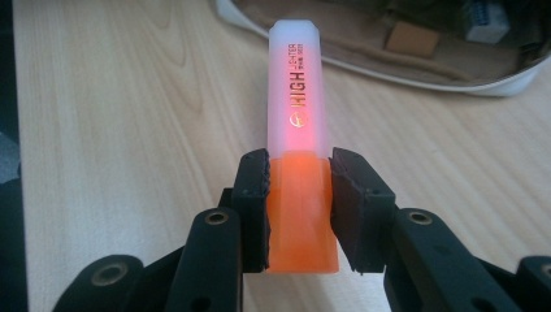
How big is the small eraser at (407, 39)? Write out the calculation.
Physical size ≈ 2.6 cm
Endpoints: (391, 35), (435, 47)
Size in pixels = √((435 − 391)² + (47 − 35)²) = 46 px
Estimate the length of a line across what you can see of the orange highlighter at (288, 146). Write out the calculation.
Physical size ≈ 1.9 cm
Endpoints: (268, 147), (325, 145)
Size in pixels = √((325 − 268)² + (147 − 145)²) = 57 px
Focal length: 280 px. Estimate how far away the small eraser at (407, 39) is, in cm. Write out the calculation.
Depth = focal length × physical size / size in pixels = 280 × 2.6 / 46 = 15.8 cm
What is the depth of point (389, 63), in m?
0.171
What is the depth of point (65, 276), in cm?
12.6
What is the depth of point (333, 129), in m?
0.157
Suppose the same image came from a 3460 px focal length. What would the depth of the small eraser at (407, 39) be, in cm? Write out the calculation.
Depth = focal length × physical size / size in pixels = 3460 × 2.6 / 46 = 195.6 cm
